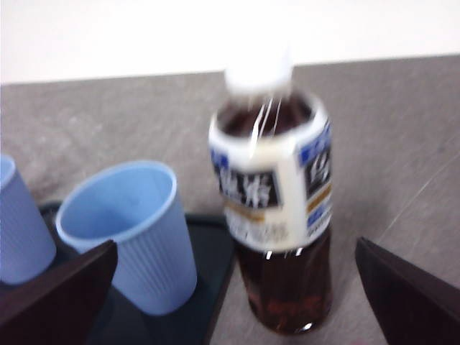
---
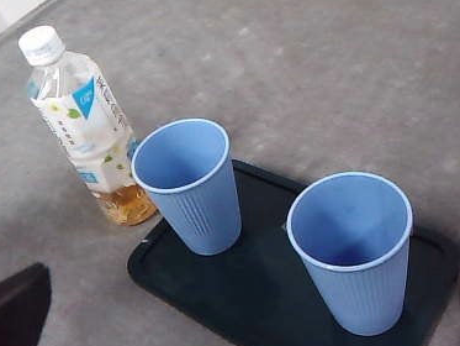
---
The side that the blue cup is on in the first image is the left.
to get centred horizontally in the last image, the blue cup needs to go left.
